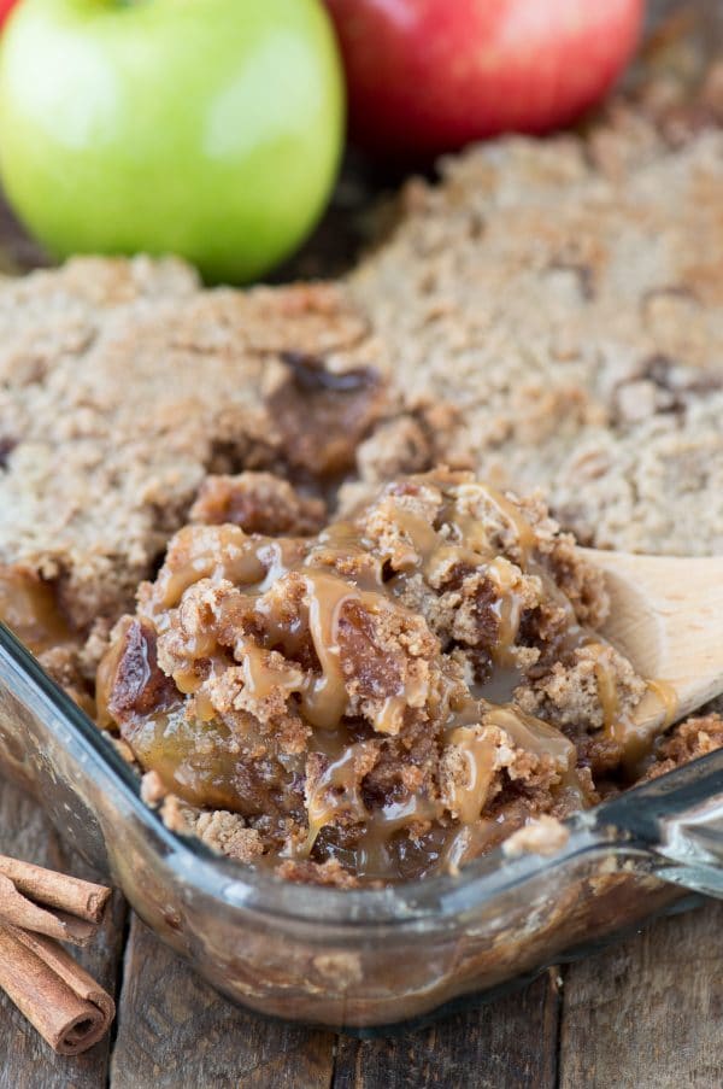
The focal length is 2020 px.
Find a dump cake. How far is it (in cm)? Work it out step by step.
Pixel: (372, 681)
Opposite edges: (103, 701), (628, 662)
Apparent size = √((628 − 103)² + (701 − 662)²) = 526 px
Actual size ≈ 10.5 cm
Depth = focal length × actual size ÷ apparent size = 2020 × 10.5 ÷ 526 = 40.3 cm
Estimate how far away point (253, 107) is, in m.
0.507
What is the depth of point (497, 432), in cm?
48.0
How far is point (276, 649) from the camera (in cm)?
40.1
